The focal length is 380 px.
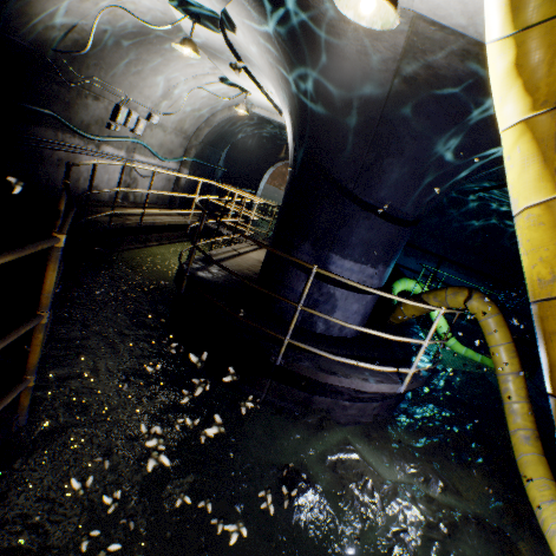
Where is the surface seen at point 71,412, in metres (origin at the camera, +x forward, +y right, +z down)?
(4.06, -2.16, 1.43)

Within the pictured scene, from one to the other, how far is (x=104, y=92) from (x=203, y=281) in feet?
15.9

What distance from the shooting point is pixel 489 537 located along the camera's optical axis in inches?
155

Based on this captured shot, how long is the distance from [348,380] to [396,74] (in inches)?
144

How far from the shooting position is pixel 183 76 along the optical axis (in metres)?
9.36

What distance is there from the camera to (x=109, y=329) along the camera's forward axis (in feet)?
19.4

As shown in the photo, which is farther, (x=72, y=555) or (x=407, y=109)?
(x=407, y=109)

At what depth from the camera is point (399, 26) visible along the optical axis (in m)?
3.76

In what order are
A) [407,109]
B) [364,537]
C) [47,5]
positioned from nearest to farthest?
1. [364,537]
2. [407,109]
3. [47,5]

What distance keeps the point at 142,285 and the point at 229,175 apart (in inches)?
434

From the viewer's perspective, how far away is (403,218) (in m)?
5.75

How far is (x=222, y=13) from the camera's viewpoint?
568 centimetres

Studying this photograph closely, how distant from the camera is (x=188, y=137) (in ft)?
40.1

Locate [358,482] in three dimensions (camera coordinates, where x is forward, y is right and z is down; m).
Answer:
(3.93, 0.88, 2.22)

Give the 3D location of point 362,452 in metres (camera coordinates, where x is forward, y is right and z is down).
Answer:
(4.77, 1.12, 2.29)

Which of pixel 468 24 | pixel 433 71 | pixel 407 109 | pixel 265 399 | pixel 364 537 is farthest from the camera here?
pixel 265 399

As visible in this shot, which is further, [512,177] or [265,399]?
[265,399]

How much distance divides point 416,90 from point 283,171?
2917 centimetres

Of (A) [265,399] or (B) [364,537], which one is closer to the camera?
(B) [364,537]

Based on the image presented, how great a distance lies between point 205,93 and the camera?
10641 millimetres

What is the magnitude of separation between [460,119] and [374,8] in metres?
2.29

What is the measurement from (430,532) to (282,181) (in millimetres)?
31133

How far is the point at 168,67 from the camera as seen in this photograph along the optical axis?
8808 millimetres
